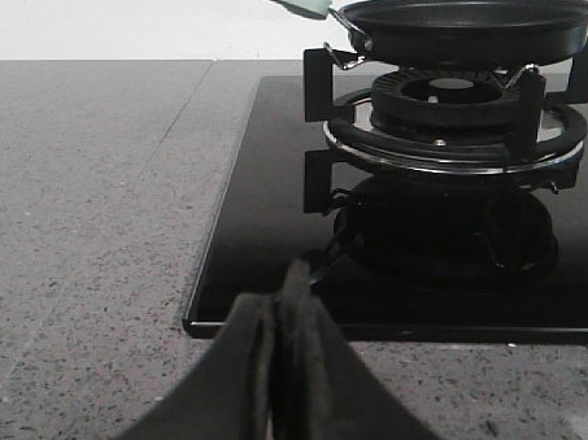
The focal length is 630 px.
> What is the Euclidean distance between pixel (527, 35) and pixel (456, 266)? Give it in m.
0.146 m.
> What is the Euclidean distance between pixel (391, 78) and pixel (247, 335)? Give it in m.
0.381 m.
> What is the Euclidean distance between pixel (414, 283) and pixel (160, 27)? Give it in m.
0.519 m.
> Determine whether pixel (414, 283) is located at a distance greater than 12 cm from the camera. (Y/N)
Y.
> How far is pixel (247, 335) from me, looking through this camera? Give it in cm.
10.0 cm.
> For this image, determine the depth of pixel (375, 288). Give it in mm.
274 mm.
